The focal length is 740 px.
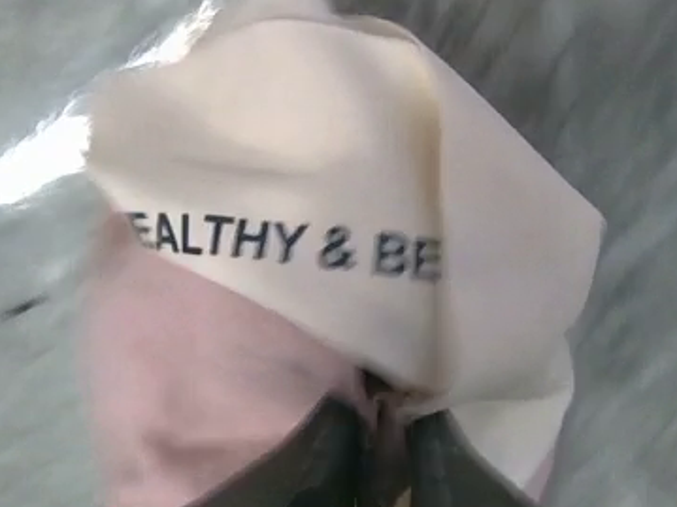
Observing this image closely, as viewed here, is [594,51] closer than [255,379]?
No

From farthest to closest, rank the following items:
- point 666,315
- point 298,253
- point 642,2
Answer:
1. point 666,315
2. point 642,2
3. point 298,253

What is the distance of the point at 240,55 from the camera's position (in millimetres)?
129

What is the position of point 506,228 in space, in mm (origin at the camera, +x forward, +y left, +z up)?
(126, -29, 4)

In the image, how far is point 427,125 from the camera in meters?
0.125

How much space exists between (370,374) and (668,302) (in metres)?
0.106

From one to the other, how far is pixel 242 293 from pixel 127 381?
0.120 feet

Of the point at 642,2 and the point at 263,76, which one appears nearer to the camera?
the point at 263,76

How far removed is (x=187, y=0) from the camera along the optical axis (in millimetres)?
181

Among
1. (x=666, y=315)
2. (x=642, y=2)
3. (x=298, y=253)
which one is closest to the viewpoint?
(x=298, y=253)

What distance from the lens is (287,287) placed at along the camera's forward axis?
0.126 metres

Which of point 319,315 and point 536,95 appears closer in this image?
point 319,315

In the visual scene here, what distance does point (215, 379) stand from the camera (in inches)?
5.47

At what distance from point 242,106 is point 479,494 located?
0.250 feet

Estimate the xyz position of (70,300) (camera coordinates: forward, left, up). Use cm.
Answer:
(20.8, 7.2, -1.3)

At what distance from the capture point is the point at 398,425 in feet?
0.416

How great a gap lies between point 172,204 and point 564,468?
0.480 ft

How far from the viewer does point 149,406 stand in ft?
0.477

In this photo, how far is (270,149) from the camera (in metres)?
0.127

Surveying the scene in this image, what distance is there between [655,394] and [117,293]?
5.87 inches

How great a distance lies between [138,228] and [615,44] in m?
0.118

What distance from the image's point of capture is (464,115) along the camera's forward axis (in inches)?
5.00

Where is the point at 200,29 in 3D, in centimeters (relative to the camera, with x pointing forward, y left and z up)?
(18.2, 3.2, 5.2)
